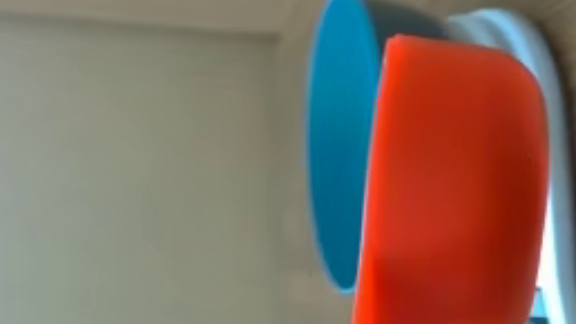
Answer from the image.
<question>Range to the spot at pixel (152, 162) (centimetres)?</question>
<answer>114.0</answer>
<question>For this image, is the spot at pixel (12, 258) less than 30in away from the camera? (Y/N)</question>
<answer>N</answer>
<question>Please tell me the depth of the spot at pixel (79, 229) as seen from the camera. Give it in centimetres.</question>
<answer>110.9</answer>
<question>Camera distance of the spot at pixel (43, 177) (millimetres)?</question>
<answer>1101</answer>
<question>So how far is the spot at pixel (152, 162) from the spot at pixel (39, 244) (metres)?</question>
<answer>0.202</answer>
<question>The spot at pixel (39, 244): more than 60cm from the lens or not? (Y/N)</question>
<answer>Y</answer>
